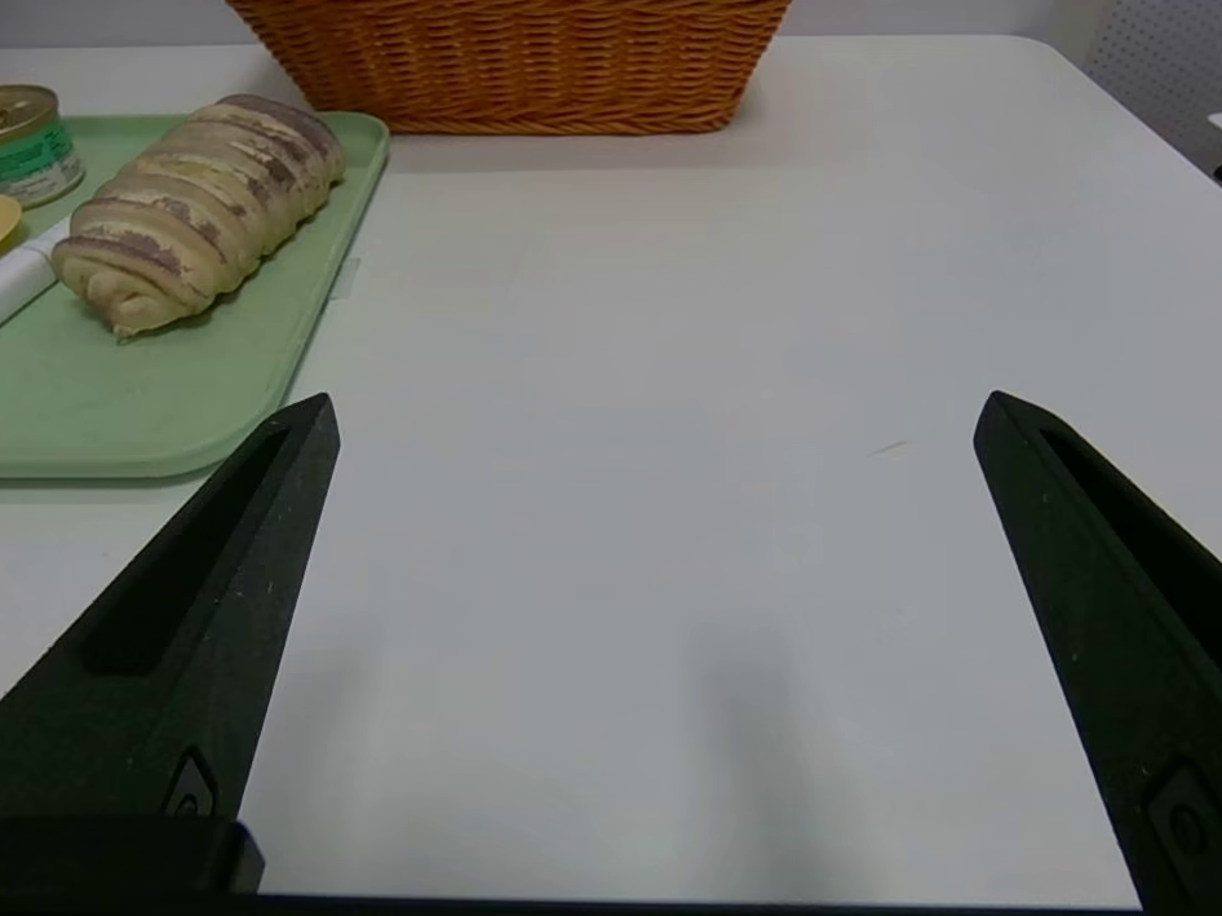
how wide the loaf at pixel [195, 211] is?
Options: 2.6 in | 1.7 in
2.6 in
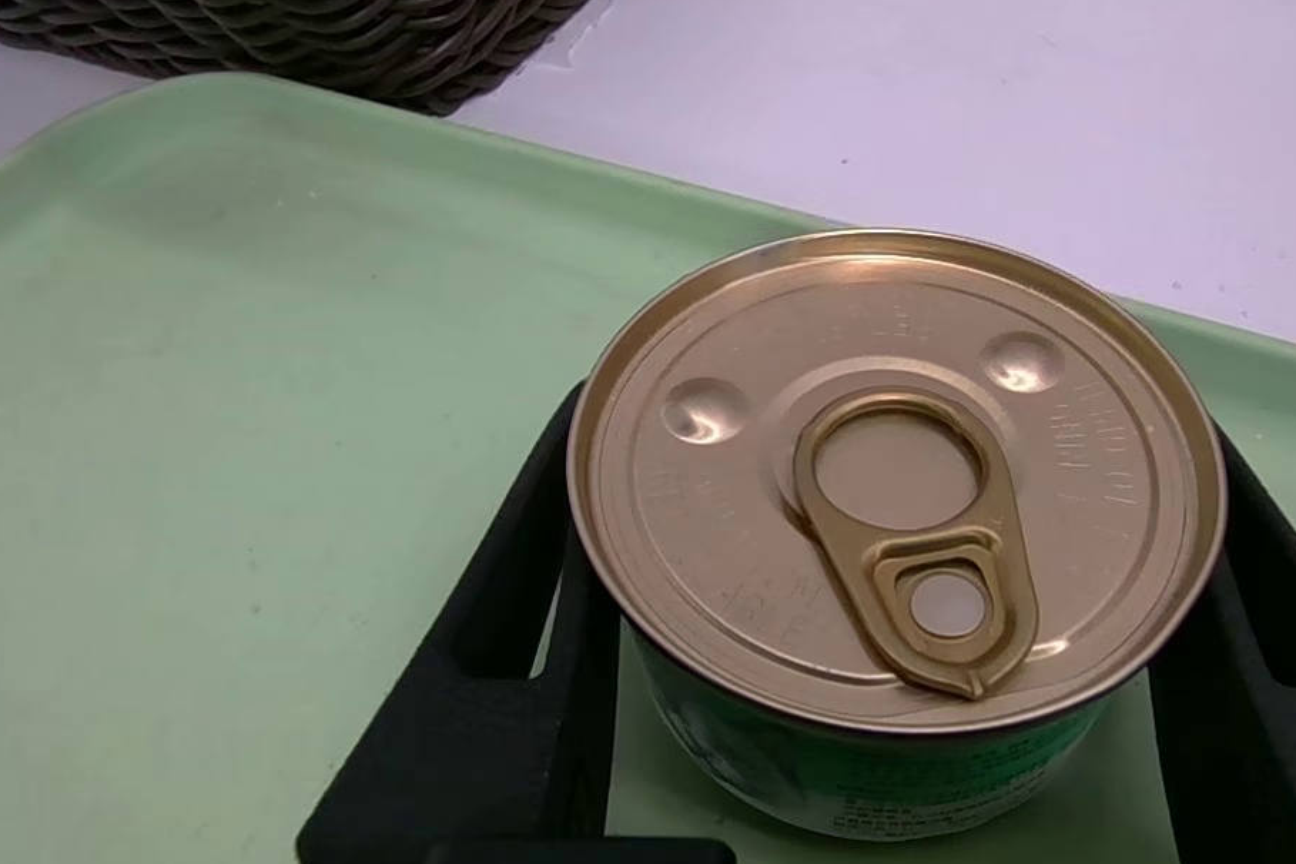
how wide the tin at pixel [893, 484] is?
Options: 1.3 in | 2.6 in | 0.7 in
2.6 in
